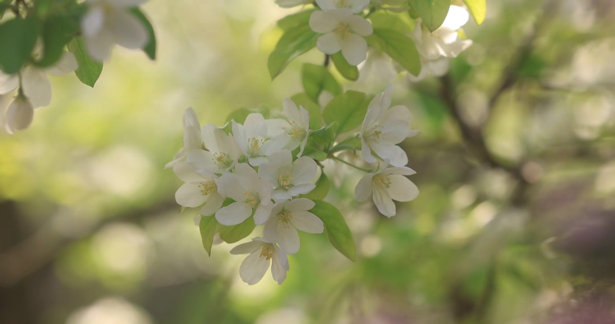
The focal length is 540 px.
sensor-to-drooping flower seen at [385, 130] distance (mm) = 285
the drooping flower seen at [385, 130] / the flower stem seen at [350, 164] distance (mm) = 26
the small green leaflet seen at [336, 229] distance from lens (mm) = 283
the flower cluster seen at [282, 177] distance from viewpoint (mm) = 268
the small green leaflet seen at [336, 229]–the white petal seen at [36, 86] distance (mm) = 171
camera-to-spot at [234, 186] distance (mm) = 261
